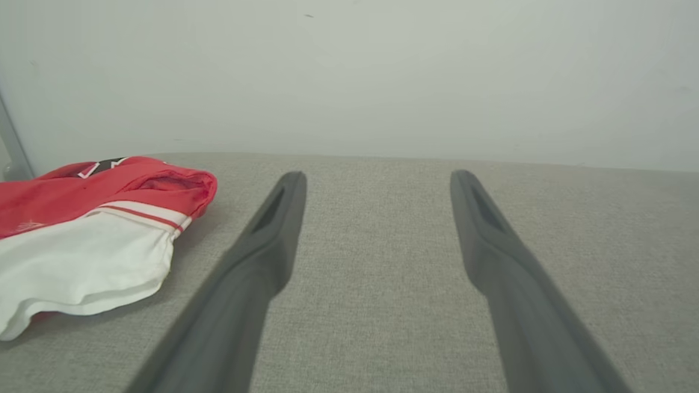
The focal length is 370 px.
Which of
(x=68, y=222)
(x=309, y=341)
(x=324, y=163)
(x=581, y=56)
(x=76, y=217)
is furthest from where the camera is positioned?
(x=581, y=56)

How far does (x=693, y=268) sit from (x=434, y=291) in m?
0.226

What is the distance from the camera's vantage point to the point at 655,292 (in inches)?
10.33

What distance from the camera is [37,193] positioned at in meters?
0.360

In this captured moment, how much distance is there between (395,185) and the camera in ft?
1.372

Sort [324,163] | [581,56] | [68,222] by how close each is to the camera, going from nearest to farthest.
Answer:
[68,222] < [324,163] < [581,56]

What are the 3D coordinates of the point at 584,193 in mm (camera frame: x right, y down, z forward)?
(267, -2, 390)

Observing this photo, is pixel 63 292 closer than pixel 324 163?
Yes

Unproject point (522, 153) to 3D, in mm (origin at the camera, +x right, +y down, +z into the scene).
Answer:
(329, -80, 660)

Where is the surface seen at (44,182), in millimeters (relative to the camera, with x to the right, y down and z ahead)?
(-289, -14, 369)

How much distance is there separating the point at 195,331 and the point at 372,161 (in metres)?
0.436

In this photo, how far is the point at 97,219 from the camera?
0.294m

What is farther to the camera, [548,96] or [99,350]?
[548,96]

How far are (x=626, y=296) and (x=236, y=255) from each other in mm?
303

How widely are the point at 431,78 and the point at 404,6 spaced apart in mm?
127

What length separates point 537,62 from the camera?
569mm

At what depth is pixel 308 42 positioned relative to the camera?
0.605m

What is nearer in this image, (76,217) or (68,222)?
(68,222)

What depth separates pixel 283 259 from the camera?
8.7 centimetres

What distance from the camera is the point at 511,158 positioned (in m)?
0.669

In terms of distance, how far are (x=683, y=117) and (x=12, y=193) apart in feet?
3.139

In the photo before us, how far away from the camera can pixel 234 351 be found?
6.8 centimetres

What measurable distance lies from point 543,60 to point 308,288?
0.542 meters
